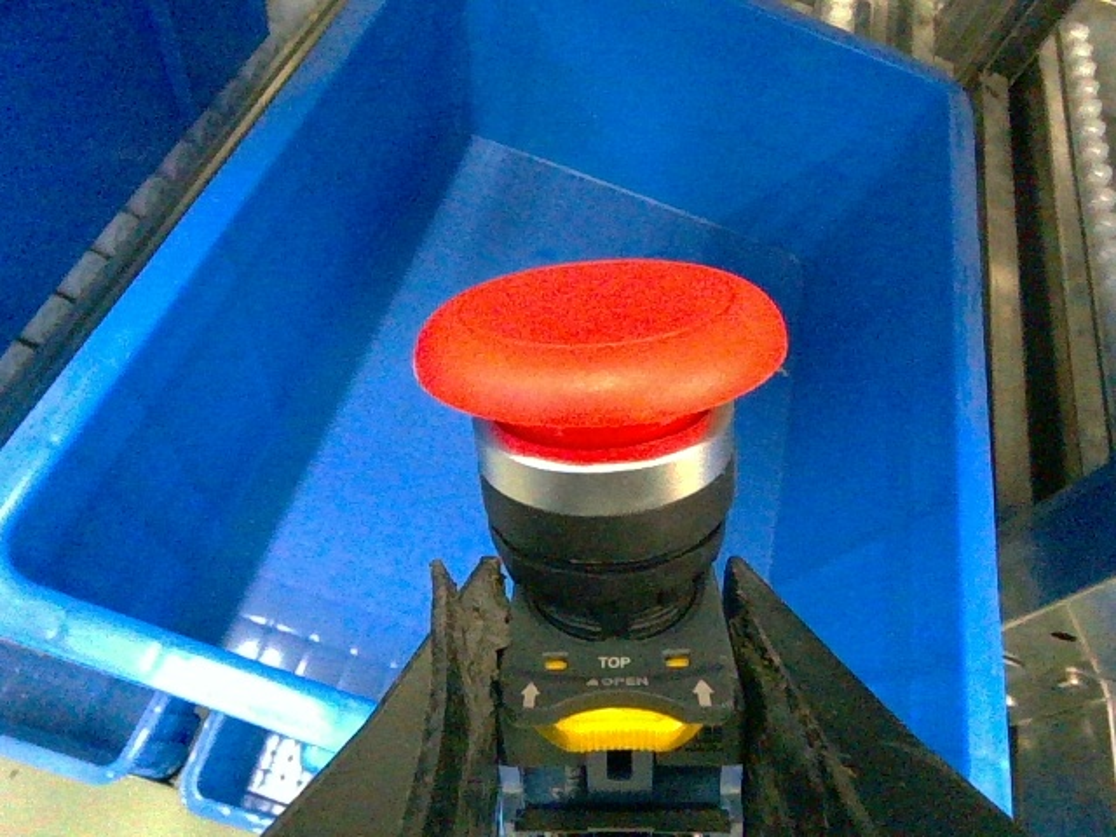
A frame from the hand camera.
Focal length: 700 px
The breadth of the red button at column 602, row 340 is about 4.0 centimeters.
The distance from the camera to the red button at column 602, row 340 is 6.9 centimeters.
